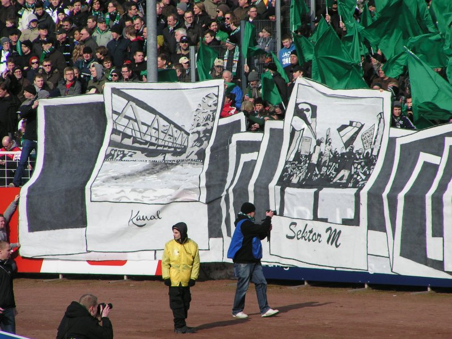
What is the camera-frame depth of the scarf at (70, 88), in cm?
9130.0
